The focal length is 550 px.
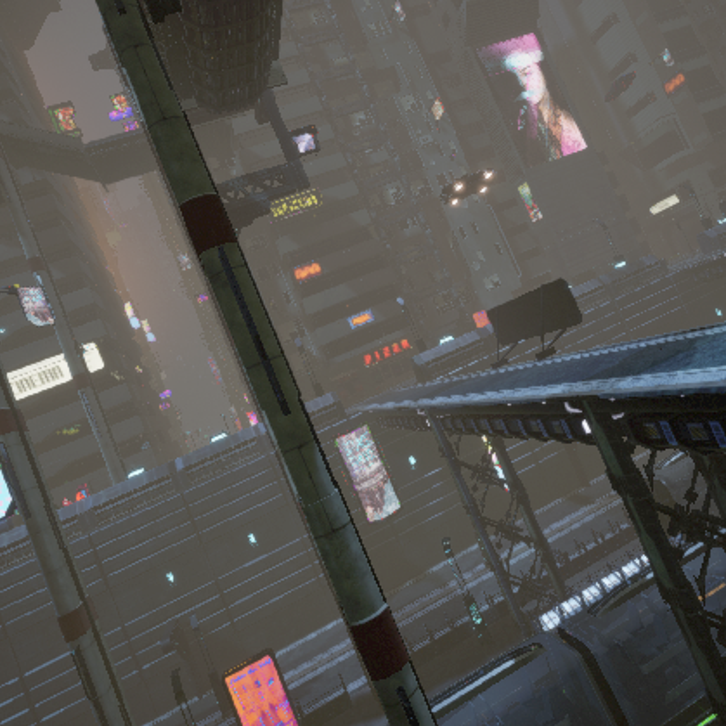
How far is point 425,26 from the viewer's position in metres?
59.8

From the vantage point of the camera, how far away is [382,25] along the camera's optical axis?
57.3m

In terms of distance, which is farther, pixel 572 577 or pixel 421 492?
pixel 421 492

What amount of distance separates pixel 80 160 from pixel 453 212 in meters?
34.5

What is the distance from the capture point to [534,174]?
188ft

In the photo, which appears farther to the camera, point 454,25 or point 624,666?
point 454,25

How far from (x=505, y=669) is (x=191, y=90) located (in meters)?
25.3

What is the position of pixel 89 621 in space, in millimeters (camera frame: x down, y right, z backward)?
(11018, -11765, -24941)

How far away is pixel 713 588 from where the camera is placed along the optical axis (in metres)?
17.4

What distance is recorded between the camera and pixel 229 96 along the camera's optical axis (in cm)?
2355

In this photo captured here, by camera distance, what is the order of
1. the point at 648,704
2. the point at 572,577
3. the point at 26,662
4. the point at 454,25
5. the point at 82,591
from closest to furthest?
the point at 648,704, the point at 82,591, the point at 572,577, the point at 26,662, the point at 454,25

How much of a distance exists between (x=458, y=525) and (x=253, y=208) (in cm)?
2656

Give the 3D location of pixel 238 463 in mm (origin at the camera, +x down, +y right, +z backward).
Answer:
(6859, -8641, -39334)

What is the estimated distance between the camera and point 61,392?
48.4m

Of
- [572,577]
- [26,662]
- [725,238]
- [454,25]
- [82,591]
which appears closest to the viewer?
[82,591]

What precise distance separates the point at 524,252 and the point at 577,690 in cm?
4916

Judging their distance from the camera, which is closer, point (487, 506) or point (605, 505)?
point (605, 505)

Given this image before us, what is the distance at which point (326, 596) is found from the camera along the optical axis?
38.9m

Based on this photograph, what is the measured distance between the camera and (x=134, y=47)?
443 inches

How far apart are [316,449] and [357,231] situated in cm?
4288

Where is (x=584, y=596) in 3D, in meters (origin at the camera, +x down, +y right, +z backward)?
(11.08, 10.64, -27.24)

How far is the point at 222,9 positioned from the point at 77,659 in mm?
25848

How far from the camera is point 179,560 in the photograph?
37143mm
